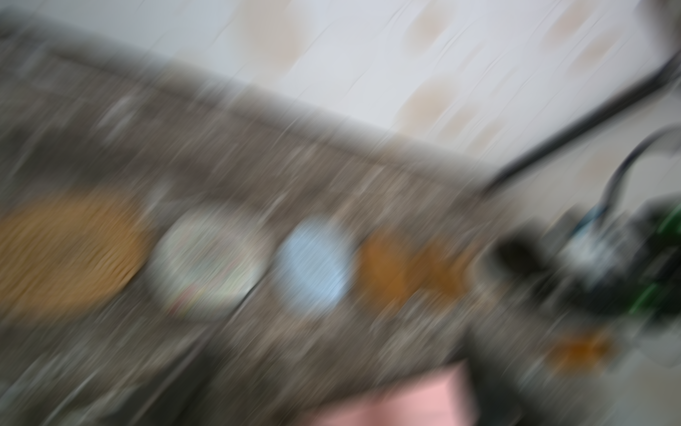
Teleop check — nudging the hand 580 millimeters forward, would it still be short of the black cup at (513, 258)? No.
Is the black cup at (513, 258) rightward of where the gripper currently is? Yes.
